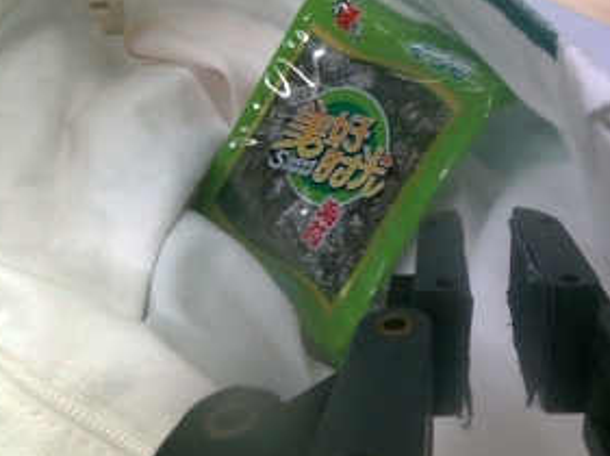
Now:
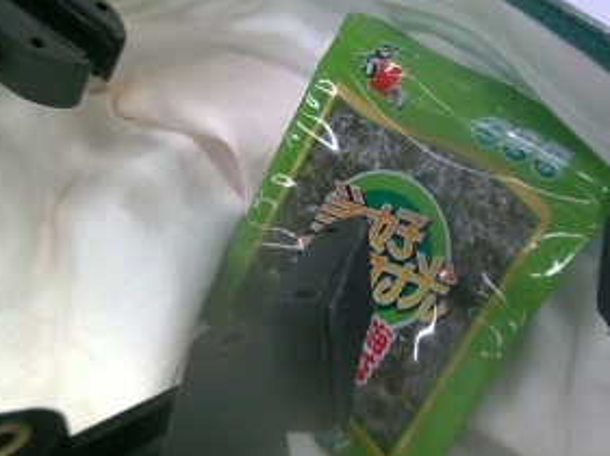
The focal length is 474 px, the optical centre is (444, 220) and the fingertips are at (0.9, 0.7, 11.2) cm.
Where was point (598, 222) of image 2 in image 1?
[494, 111]
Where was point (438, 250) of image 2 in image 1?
[380, 143]
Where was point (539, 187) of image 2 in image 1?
[452, 87]
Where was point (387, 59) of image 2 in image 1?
[351, 4]
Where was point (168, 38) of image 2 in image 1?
out of view
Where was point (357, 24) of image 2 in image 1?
out of view
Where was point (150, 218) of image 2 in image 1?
[155, 127]
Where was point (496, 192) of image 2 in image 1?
[423, 95]
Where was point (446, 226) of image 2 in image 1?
[387, 125]
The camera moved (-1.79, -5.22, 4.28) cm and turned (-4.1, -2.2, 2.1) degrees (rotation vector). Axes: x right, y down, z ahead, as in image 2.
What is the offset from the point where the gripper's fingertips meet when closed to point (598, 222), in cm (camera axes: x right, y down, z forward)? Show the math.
Same point in image 1: (494, 111)
Lens distortion: small
Without the rotation = (494, 111) rotated by (4.1, 2.2, -2.1) degrees = (509, 72)
Disparity in y = 72 − 222 = -150 px
Pixels from centre = 72 − 220 = -148 px
Depth = (focal length × move down − pixels from centre × move ahead) / disparity = (474 × (-5.22) − (-148) × 4.28) / (-150) = (-2474.28 − (-633.44)) / (-150) = -1840.84 / (-150) = 12.3 cm
Right of the camera = (x − centre x) × depth / focal length = (598 − 444) × 12.3 / 474 = 4.0 cm
Down from the camera = (y − centre y) × depth / focal length = (222 − 220) × 12.3 / 474 = 0.1 cm
From the fingertips = (right, down, depth) − fingertips = (4.0, 0.1, 12.3) − (0.9, 0.7, 11.2) = (3.1, -0.6, 1.1) cm
Between the fingers? maybe
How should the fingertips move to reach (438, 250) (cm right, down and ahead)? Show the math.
Same point in image 1: (380, 143)
Lens distortion: small
Without the rotation = (380, 143) rotated by (4.1, 2.2, -2.1) degrees = (394, 110)
Disparity in y = 110 − 250 = -140 px
Pixels from centre = 110 − 220 = -110 px
Depth = (focal length × move down − pixels from centre × move ahead) / disparity = (474 × (-5.22) − (-110) × 4.28) / (-140) = (-2474.28 − (-470.8)) / (-140) = -2003.48 / (-140) = 14.3 cm
Right of the camera = (x − centre x) × depth / focal length = (438 − 444) × 14.3 / 474 = -0.2 cm
Down from the camera = (y − centre y) × depth / focal length = (250 − 220) × 14.3 / 474 = 0.9 cm
From the fingertips = (right, down, depth) − fingertips = (-0.2, 0.9, 14.3) − (0.9, 0.7, 11.2) = (-1.1, 0.2, 3.1) cm
Between the fingers? no
